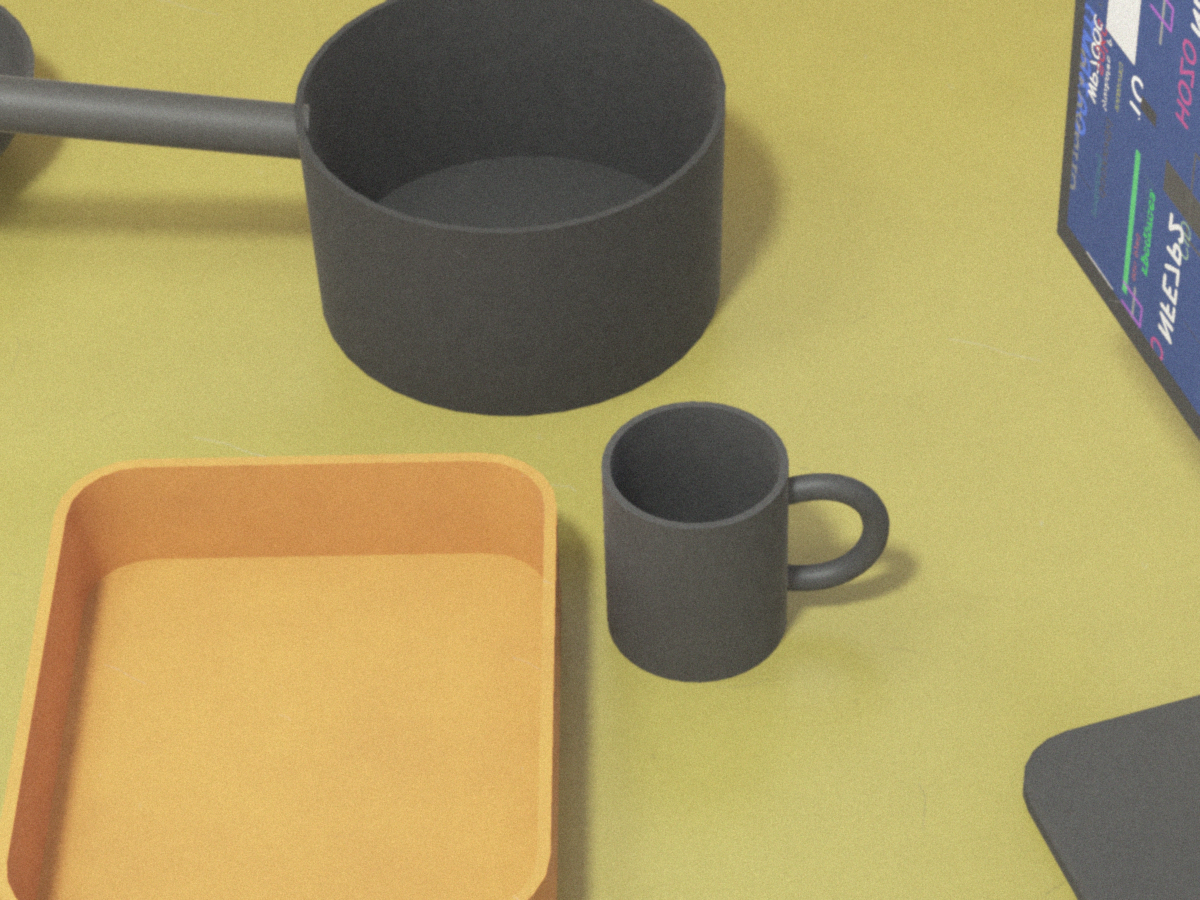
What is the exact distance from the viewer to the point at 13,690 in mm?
1236

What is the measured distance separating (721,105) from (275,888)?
365 millimetres

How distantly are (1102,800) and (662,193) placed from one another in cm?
29.0

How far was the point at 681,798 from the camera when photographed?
1188 millimetres

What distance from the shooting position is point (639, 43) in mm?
1393

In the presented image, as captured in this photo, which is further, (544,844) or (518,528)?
(518,528)

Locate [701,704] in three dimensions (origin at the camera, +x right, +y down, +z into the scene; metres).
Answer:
(0.037, 0.092, 1.221)

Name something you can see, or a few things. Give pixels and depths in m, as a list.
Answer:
- pot (479,158): 1.451 m

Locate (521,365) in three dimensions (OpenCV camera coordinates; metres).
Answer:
(-0.030, -0.033, 1.318)

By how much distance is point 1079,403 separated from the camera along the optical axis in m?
1.333

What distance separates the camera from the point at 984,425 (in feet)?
4.349

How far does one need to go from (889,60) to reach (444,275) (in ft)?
0.993

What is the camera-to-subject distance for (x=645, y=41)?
1.390 m

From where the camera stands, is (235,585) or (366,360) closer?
(235,585)

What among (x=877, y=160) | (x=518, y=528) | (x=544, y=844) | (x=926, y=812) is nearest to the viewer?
(x=544, y=844)

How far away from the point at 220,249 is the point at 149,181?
0.058m

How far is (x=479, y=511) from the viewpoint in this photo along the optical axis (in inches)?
49.69

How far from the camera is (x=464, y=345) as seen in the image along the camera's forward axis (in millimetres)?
1314
